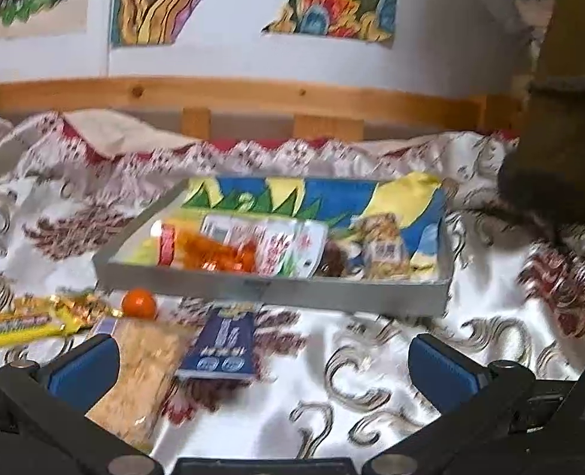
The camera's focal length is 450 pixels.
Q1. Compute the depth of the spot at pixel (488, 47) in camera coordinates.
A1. 738mm

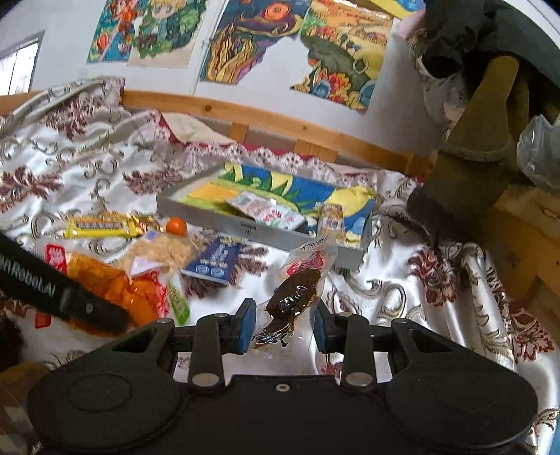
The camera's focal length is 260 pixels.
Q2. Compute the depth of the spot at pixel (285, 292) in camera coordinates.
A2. 140mm

